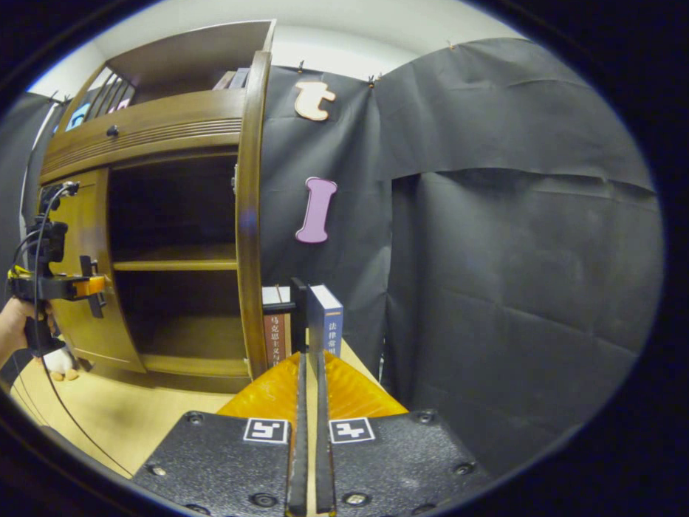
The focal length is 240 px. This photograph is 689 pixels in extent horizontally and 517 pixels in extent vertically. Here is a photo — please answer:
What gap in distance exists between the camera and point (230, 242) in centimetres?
57.8

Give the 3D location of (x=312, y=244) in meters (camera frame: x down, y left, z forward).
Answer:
(-0.075, 0.144, 1.075)

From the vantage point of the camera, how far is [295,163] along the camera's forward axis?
96.2 centimetres

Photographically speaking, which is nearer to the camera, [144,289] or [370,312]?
[144,289]

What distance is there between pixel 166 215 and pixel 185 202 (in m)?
0.074

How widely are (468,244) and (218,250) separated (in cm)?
66.8

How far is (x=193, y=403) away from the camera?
409mm

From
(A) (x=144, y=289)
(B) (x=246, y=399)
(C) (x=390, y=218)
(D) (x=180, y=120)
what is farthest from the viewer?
(C) (x=390, y=218)

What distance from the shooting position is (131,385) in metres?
0.361

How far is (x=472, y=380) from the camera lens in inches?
23.10

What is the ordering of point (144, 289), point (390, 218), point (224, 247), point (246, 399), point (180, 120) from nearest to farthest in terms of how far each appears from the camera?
point (246, 399) → point (180, 120) → point (224, 247) → point (144, 289) → point (390, 218)

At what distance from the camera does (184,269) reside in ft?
1.128

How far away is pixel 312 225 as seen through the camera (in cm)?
104.5

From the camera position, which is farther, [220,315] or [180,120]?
[220,315]

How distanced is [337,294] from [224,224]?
719mm

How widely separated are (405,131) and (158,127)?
2.848 ft

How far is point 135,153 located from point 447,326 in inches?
37.67

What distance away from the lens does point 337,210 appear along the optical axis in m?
1.082

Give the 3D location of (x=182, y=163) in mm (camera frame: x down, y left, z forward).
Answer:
(-211, 300, 340)

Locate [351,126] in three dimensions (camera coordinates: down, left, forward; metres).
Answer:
(-0.740, -0.058, 1.010)

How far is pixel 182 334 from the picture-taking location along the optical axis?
21.93 inches

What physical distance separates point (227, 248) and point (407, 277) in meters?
0.739
